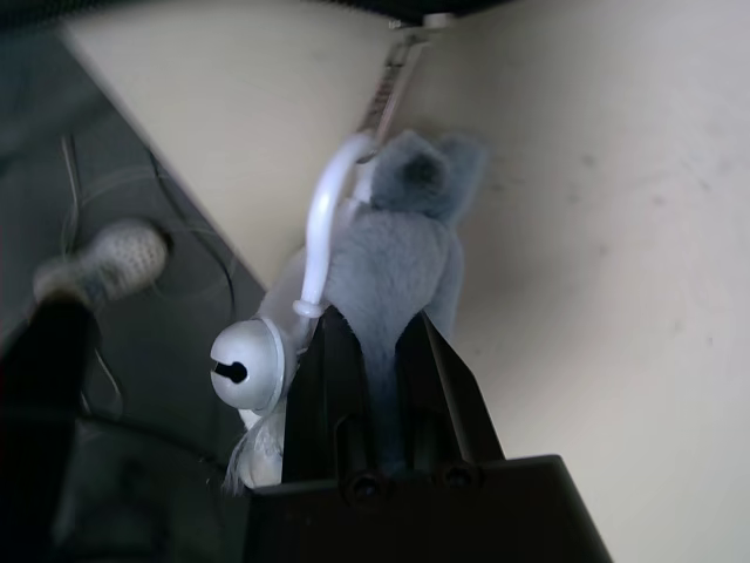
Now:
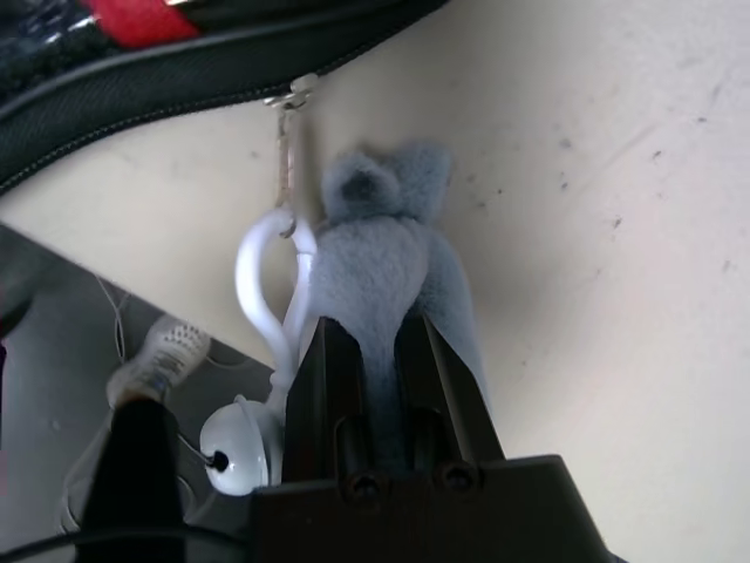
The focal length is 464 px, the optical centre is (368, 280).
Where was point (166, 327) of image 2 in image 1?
[121, 234]
